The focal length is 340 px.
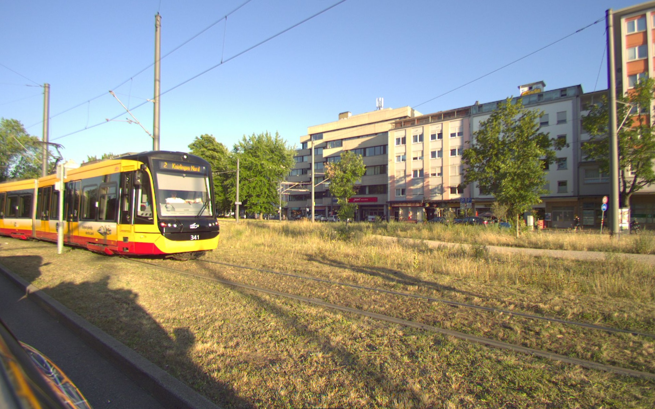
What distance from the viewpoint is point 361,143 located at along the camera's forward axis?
236ft

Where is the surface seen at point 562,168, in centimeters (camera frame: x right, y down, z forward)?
(3122, -442, 4432)

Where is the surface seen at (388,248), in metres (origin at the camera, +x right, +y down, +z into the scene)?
(2.54, 1.70, 13.06)

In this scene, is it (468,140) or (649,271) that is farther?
(468,140)

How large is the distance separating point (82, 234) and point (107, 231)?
2.49 m

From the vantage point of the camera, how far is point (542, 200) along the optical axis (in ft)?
56.8

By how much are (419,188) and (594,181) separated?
23117 mm

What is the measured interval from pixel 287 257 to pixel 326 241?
19.5 ft

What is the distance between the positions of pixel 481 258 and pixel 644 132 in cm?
3222

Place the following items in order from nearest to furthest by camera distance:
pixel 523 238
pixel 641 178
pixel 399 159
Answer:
1. pixel 523 238
2. pixel 641 178
3. pixel 399 159

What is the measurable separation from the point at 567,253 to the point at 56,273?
1560cm

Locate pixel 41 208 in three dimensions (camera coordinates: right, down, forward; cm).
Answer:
(-1349, 25, 1635)

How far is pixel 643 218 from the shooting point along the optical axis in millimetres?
38980

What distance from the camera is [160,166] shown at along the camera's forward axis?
35.2 feet

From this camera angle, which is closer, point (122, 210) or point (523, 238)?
point (122, 210)

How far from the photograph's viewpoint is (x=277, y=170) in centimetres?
5817

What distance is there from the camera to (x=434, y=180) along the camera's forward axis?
55.6 meters

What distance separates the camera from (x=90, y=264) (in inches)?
372

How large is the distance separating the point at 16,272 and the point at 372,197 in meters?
64.5

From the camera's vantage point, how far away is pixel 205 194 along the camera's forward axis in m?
11.5

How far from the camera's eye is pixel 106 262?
1000cm

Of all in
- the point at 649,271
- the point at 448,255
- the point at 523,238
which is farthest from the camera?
the point at 523,238

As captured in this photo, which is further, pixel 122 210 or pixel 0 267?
pixel 122 210
